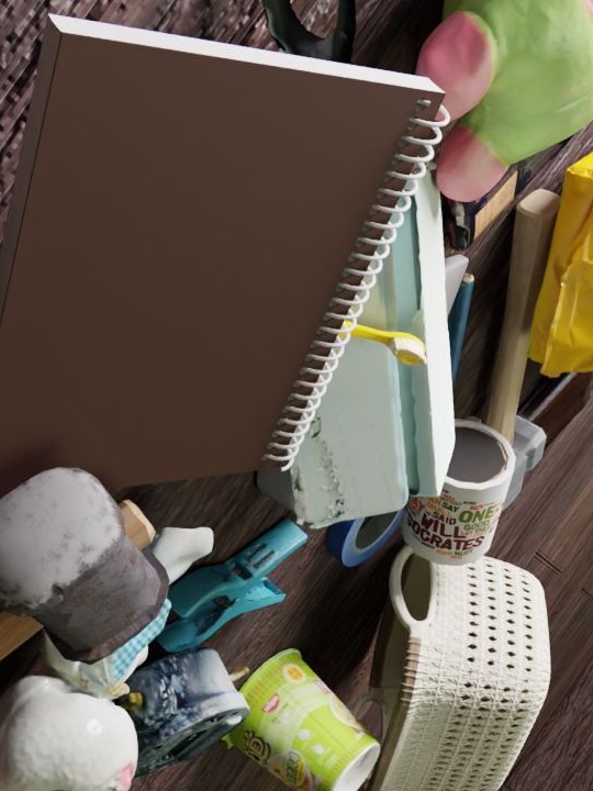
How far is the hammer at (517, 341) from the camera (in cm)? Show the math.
Edge pixels: (528, 194), (509, 505)
Actual size parallel to the image plane ≈ 25.7 cm
Size in the image = sqrt((528 - 509)^2 + (505 - 194)^2) = 312 px
Focal length ≈ 1010 px
Depth = focal length * actual size / size in the image = 1010 * 25.7 / 312 = 83.2 cm
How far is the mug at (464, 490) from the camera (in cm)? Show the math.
Edge pixels: (496, 430), (429, 561)
Actual size parallel to the image plane ≈ 11.6 cm
Size in the image = sqrt((496 - 429)^2 + (561 - 430)^2) = 147 px
Depth = focal length * actual size / size in the image = 1010 * 11.6 / 147 = 79.7 cm
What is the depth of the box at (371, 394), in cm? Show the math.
Edge pixels: (439, 191), (294, 513)
Actual size parallel to the image plane ≈ 19.6 cm
Size in the image = sqrt((439 - 294)^2 + (513 - 191)^2) = 353 px
Depth = focal length * actual size / size in the image = 1010 * 19.6 / 353 = 56.1 cm
